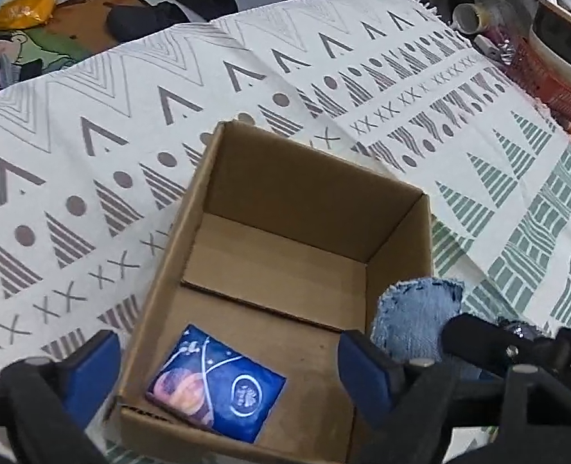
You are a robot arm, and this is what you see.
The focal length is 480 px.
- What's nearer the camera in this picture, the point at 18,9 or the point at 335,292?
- The point at 335,292
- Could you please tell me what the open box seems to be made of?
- It seems to be made of brown cardboard.
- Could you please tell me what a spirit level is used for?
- A spirit level is used to check whether a surface is perfectly horizontal or vertical.
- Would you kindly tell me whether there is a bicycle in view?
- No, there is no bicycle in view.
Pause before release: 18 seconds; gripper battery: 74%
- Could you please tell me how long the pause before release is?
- The pause before release is 18 seconds.
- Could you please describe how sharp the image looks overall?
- Somewhat soft and slightly blurry
